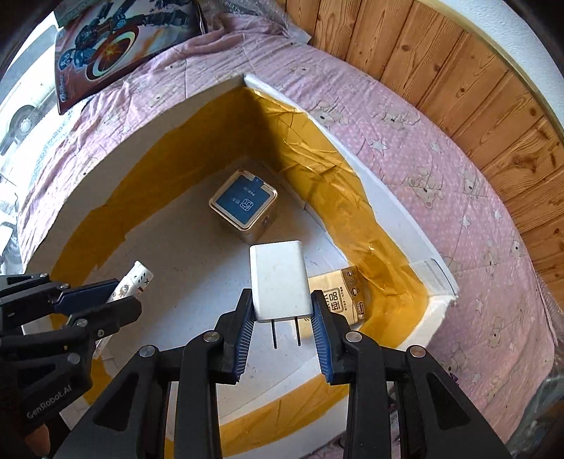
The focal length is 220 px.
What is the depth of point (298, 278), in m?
0.110
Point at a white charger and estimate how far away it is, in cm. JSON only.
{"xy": [279, 276], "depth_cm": 11.1}
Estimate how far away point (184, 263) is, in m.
0.198
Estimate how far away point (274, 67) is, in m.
0.285
